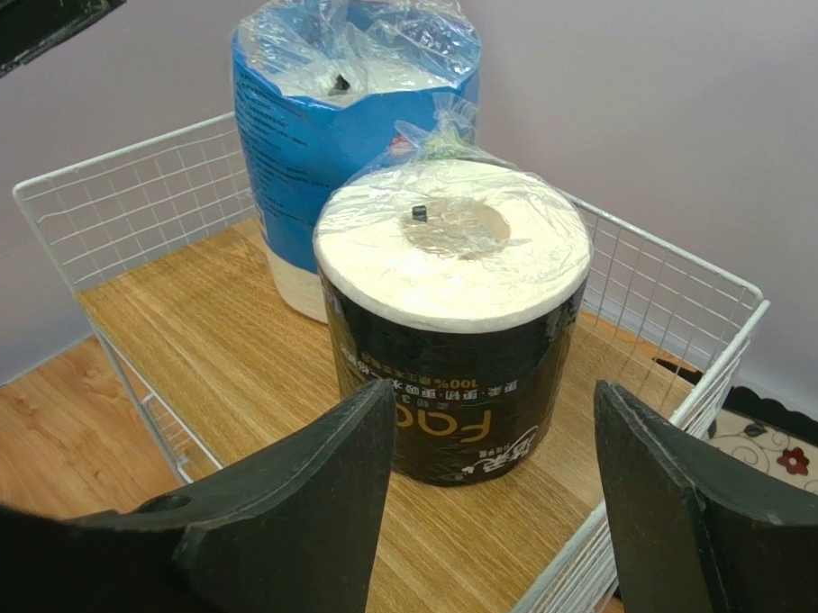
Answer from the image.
Input: If the gripper's shell got scuffed by the blue roll at 334,121, which side, left or right in the camera's view, would the scuff least likely be on?
[A] left [B] right
Output: [B]
Input: In the camera's view, would moving the gripper a little to the left bring it sideways nearer to the blue roll at 334,121?
[A] yes [B] no
Output: [A]
